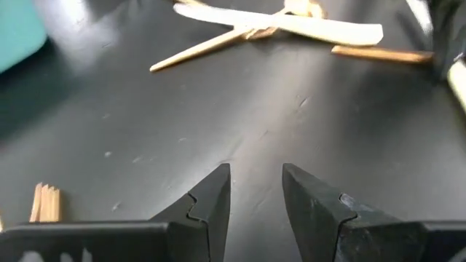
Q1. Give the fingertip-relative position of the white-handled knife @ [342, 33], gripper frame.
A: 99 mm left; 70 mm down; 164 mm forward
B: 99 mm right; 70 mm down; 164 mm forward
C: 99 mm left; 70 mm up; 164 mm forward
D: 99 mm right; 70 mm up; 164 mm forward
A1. D

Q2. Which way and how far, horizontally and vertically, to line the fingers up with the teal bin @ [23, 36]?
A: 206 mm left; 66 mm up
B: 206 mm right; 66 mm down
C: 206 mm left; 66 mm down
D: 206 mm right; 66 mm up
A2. A

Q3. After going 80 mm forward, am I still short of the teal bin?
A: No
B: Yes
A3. B

